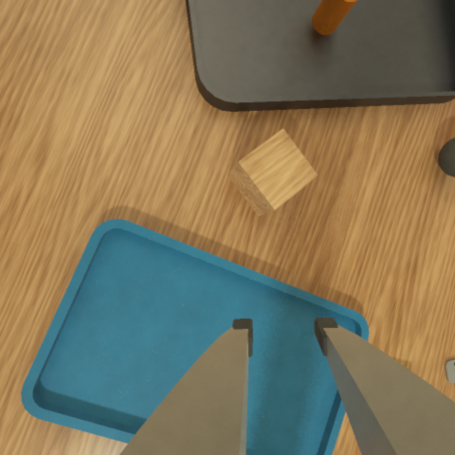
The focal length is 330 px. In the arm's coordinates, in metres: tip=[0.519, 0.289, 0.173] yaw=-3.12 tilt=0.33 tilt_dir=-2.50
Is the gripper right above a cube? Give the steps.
Cube: at (272, 173)
Going straight down, the gripper lands at: (223, 286)
Offset right in the picture ≈ 0.034 m
Offset up in the picture ≈ 0.093 m
Picture right, in the arm's axes = (cos(yaw), sin(yaw)) = (cos(-3.12), sin(-3.12)) = (-1.000, -0.022)
Picture up, in the arm's axes = (-sin(yaw), cos(yaw)) = (0.022, -1.000)
Move = offset right × picture right + offset up × picture up = 0.034 × (-1.000, -0.022) + 0.093 × (0.022, -1.000) = (-0.032, -0.094) m
Goal = tip + move = (0.519, 0.289) + (-0.032, -0.094) = (0.487, 0.195) m
Distance to move = √((-0.032)² + (-0.094)²) = 0.099 m
Lined up (within 0.02 m)? 0.099 ≥ 0.02, so no
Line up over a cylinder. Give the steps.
Cylinder: at (331, 15)
Going straight down, the gripper lands at: (223, 286)
Offset right in the picture ≈ 0.104 m
Offset up in the picture ≈ 0.249 m
Picture right, in the arm's axes = (cos(yaw), sin(yaw)) = (cos(-3.12), sin(-3.12)) = (-1.000, -0.022)
Picture up, in the arm's axes = (-sin(yaw), cos(yaw)) = (0.022, -1.000)
Move = offset right × picture right + offset up × picture up = 0.104 × (-1.000, -0.022) + 0.249 × (0.022, -1.000) = (-0.099, -0.251) m
Goal = tip + move = (0.519, 0.289) + (-0.099, -0.251) = (0.420, 0.038) m
Distance to move = √((-0.099)² + (-0.251)²) = 0.270 m
Lined up to begin with (within 0.02 m)? 0.270 ≥ 0.02, so no
